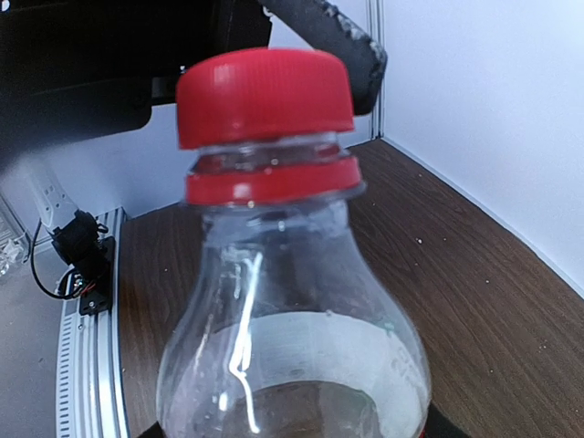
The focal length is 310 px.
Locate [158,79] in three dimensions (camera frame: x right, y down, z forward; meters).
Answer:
(-0.052, -0.052, 0.102)

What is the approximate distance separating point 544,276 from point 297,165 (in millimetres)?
559

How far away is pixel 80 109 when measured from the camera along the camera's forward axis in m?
0.077

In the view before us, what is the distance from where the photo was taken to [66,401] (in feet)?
1.037

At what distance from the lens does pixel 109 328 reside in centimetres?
42.4

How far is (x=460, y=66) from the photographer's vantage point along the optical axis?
1.658ft

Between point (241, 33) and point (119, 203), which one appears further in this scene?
point (119, 203)

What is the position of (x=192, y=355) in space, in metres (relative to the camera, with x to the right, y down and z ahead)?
(-0.022, 0.030, 0.060)

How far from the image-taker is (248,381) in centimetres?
5.5

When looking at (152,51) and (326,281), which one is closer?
(326,281)

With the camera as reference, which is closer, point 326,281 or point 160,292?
point 326,281

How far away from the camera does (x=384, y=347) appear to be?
0.203 feet

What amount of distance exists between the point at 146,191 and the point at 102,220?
5.39 inches

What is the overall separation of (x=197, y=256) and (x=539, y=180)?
0.629 meters

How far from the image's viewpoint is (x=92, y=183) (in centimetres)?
63.5

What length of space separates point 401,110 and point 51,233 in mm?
806

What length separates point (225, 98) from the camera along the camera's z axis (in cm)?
5.0
